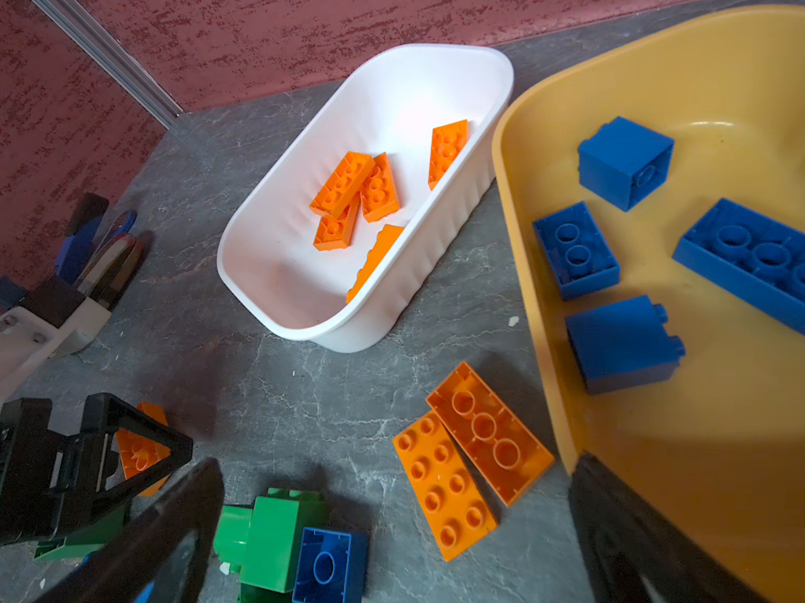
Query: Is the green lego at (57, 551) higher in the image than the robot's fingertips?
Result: No.
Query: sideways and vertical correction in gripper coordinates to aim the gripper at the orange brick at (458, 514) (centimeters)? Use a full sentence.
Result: To center the orange brick at (458, 514) on the tool axis, the gripper moves 3.7 centimeters right and 9.9 centimeters down.
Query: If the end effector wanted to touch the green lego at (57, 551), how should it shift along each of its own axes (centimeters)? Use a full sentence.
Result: In the gripper frame, the offset from the fingertips to the green lego at (57, 551) is 23.0 centimeters left, 18.4 centimeters down and 8.1 centimeters forward.
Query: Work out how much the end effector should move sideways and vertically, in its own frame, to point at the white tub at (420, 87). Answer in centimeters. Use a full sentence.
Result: Aligning the claw with the white tub at (420, 87) in the gripper's own frame takes 3.1 centimeters right and 8.6 centimeters up.
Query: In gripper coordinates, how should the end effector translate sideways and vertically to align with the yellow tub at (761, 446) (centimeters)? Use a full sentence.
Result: The sideways and vertical offset from the gripper's axis to the yellow tub at (761, 446) is 16.4 centimeters right and 4.5 centimeters down.
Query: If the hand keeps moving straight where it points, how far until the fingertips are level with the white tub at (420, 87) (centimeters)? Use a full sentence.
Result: Only counting the approach direction, the white tub at (420, 87) is forward of the fingertip plane by 30.5 centimeters.
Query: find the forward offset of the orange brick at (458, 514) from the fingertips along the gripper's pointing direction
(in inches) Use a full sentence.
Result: The approach-axis offset between the TCP and the orange brick at (458, 514) is 2.0 inches.
